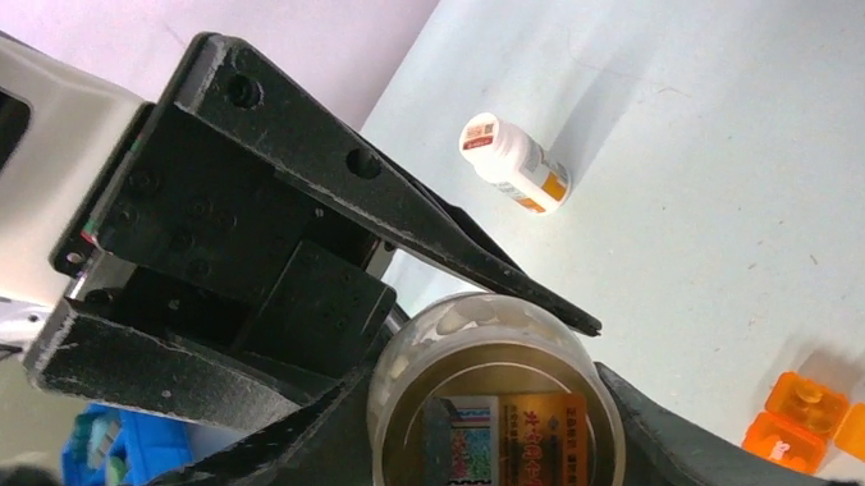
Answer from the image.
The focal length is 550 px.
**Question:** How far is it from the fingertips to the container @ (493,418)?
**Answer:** 3.6 centimeters.

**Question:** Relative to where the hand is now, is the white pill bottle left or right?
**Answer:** Right.

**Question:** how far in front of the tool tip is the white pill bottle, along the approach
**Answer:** 28.2 centimeters.

